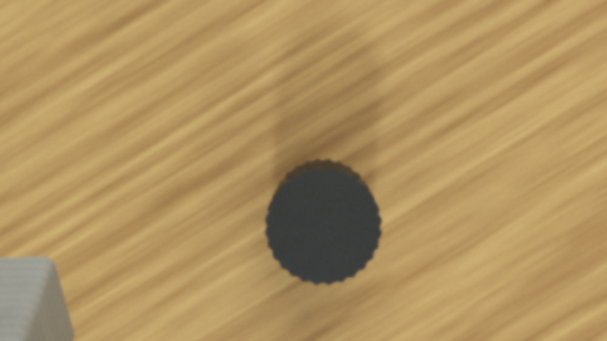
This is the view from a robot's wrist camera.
| the cap sideways correction | left by 7 mm |
| the point at (x=248, y=194) distance from fingertips | 89 mm |
| the point at (x=114, y=126) lateral displacement relative to the gripper | left by 56 mm |
